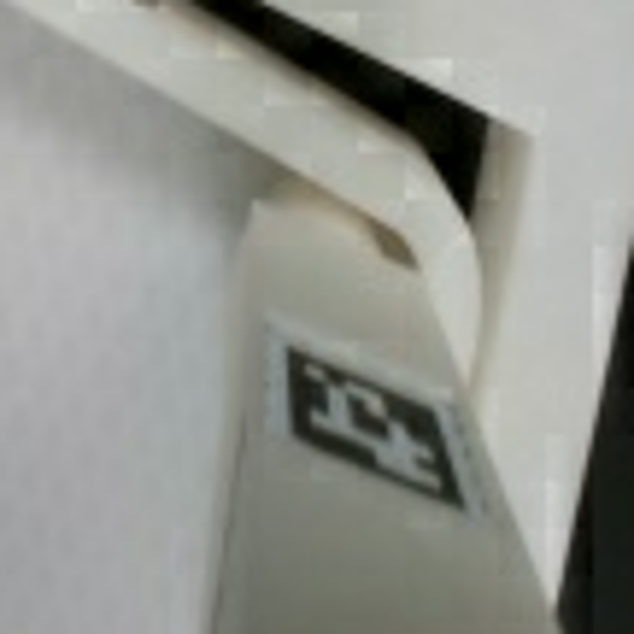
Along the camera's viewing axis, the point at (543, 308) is 16.3 cm out.
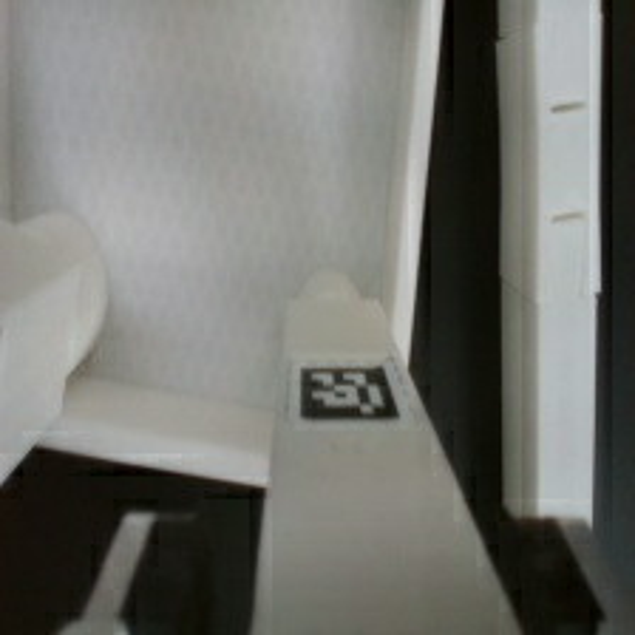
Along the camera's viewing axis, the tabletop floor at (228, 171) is 17.4 cm out.
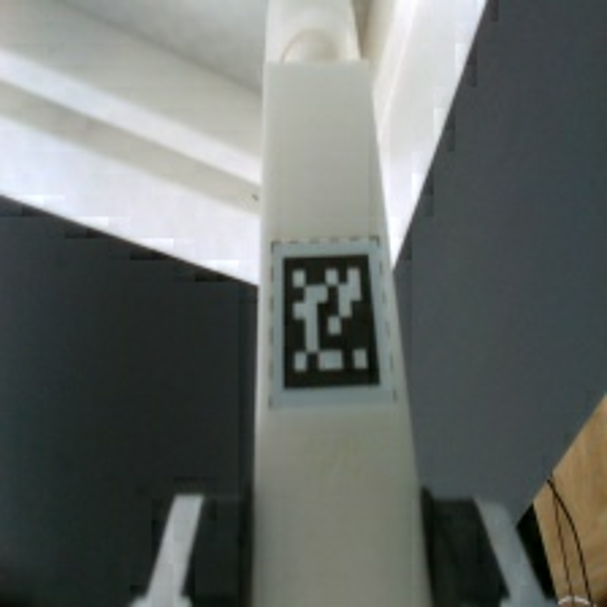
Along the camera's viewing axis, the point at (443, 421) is 26.5 cm out.
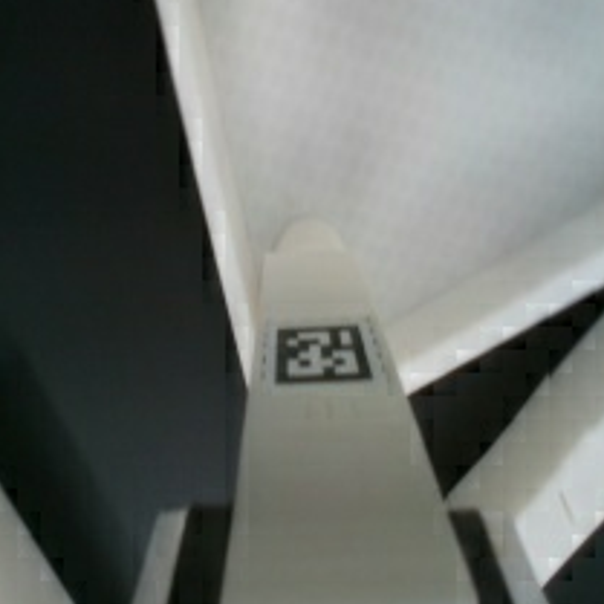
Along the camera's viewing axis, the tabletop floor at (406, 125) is 17.4 cm out.
